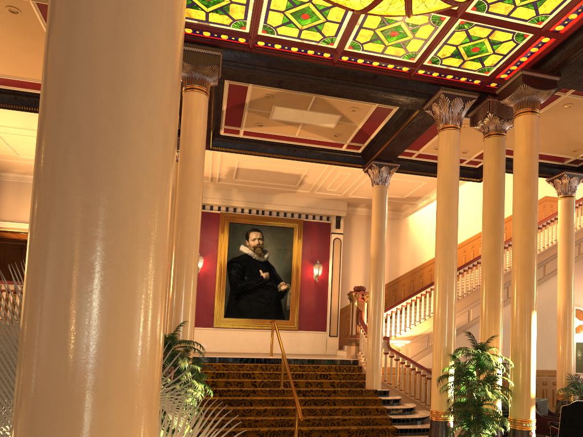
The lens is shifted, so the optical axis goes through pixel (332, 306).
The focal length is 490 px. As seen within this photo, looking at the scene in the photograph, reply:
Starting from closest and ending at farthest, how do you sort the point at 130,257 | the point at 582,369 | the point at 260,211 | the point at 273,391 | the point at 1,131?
the point at 130,257
the point at 273,391
the point at 1,131
the point at 260,211
the point at 582,369

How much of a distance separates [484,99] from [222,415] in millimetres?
7015

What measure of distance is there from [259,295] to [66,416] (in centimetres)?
1393

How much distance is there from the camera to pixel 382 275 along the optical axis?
10795 millimetres

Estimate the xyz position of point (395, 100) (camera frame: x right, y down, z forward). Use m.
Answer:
(1.02, -3.38, 8.10)

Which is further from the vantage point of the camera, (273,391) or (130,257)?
(273,391)

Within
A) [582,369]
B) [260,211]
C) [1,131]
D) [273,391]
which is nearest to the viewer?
[273,391]

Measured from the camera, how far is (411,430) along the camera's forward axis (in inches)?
372

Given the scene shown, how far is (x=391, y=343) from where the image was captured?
12152mm

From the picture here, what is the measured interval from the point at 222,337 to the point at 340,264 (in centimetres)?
426

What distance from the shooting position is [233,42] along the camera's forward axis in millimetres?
7124

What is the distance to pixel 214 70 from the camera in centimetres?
690

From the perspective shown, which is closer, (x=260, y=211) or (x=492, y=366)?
(x=492, y=366)

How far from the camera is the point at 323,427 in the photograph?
30.3ft

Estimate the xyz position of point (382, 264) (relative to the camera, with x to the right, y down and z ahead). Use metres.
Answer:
(1.12, -0.91, 10.80)

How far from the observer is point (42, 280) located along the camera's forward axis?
119 centimetres

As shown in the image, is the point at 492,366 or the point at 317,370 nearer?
the point at 492,366

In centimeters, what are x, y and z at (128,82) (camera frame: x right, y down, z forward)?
(-52, -56, 125)

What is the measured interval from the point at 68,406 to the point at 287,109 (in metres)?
8.91

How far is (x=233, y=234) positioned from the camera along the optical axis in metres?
14.9

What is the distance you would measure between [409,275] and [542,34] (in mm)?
10206

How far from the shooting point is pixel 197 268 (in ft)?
22.4

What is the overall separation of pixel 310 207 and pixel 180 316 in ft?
30.3
